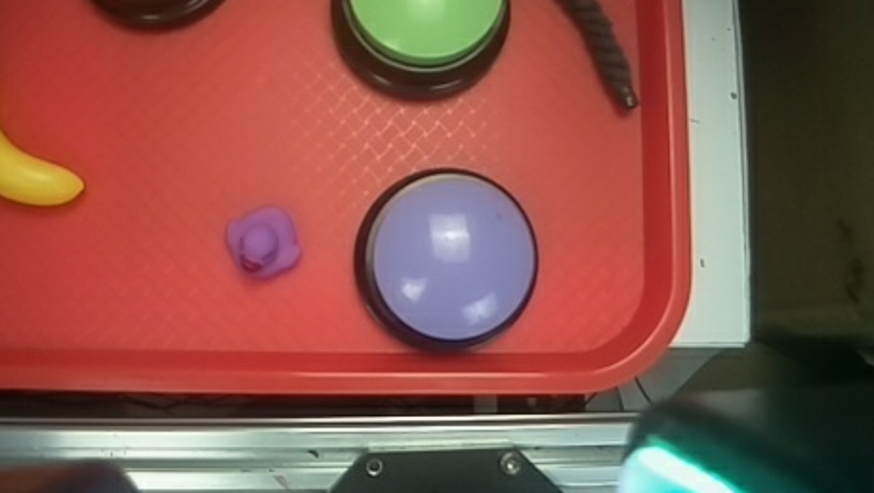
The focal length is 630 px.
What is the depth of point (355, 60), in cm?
30.2
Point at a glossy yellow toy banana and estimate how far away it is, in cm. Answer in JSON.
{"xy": [2, 140], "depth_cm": 29.3}
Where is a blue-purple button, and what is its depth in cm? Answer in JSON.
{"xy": [449, 258], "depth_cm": 27.5}
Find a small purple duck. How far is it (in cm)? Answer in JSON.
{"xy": [264, 241], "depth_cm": 28.9}
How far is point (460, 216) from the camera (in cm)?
27.6
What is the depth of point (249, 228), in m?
0.29
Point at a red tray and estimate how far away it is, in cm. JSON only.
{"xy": [193, 325], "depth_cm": 29.9}
